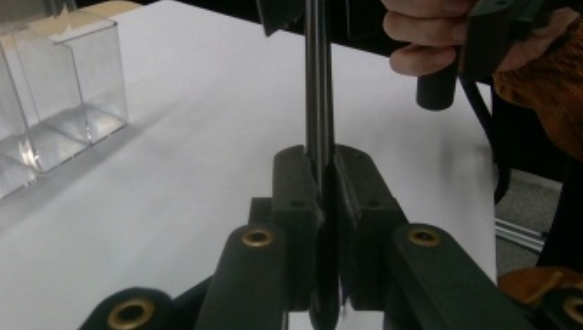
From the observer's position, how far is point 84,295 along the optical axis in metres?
0.193

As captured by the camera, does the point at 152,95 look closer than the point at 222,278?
No

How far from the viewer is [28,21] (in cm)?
25.7

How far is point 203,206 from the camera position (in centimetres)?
25.4

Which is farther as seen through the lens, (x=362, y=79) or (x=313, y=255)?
(x=362, y=79)

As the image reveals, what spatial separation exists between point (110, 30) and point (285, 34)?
31.4cm

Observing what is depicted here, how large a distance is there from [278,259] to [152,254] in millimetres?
176

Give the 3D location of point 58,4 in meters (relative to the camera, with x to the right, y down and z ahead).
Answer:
(-0.170, -0.117, 0.268)

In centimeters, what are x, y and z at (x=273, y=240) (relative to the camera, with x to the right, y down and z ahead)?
(-0.3, 1.4, 7.1)

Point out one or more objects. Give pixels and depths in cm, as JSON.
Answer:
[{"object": "shiny handle", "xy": [316, 56], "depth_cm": 10.7}, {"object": "organiser", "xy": [44, 75], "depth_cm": 22.5}]

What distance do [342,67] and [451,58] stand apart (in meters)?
0.258

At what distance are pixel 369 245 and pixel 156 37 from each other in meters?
0.462

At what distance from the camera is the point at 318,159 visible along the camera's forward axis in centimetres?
10.4

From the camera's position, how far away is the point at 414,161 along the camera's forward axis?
33.2cm

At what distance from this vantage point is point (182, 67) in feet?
1.343

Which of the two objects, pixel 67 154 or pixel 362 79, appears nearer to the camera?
pixel 67 154

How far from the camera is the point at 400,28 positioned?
0.214 metres

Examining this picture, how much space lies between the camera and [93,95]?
0.873 ft
